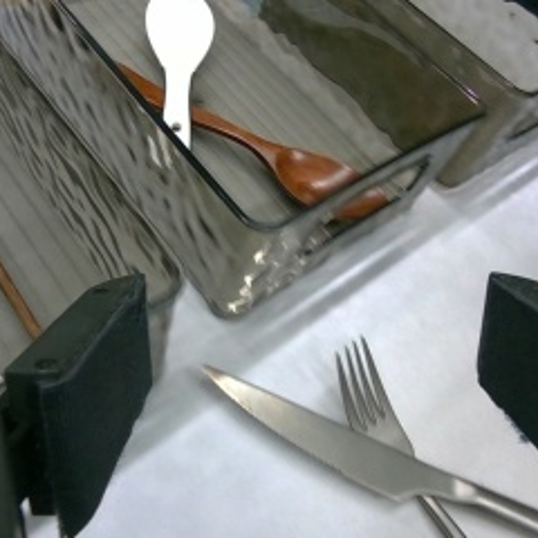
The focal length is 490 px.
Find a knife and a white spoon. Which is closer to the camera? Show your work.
Knife: pixel (388, 471), depth ≈ 20.4 cm
White spoon: pixel (178, 54), depth ≈ 29.4 cm
Compare the depths: 20.4 < 29.4
Closer: knife
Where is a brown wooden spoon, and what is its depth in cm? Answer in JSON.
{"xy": [312, 175], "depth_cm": 26.3}
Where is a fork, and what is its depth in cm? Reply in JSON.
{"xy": [370, 418], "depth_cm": 21.8}
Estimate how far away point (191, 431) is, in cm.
19.9
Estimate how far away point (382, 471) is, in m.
0.20
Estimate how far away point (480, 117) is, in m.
0.23
